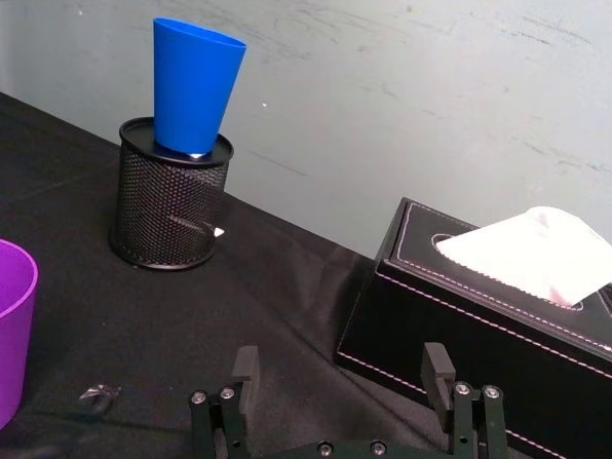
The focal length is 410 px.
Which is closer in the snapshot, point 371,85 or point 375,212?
point 371,85

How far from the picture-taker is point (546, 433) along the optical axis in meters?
0.263

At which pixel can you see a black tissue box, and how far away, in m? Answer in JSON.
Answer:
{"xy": [487, 318], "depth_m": 0.242}

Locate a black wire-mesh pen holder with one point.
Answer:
[169, 209]

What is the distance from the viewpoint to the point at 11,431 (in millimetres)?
195

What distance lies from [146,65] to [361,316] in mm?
686

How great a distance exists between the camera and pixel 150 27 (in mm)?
714

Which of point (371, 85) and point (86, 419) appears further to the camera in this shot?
point (371, 85)

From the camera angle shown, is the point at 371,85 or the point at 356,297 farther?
the point at 371,85

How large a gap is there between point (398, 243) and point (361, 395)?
0.106 metres

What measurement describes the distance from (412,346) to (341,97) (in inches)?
18.59

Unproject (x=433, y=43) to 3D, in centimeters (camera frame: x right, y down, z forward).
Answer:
(18.1, -26.4, 56.6)

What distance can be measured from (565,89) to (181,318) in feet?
1.826

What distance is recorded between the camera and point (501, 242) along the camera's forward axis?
279mm

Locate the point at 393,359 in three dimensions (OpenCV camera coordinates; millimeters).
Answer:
(60, 89, 276)

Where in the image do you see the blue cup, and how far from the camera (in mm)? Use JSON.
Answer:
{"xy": [194, 86], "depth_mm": 266}

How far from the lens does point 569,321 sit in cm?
25.4

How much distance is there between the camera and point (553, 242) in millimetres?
272

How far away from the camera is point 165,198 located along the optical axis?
0.955 ft

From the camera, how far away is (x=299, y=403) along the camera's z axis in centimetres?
25.4
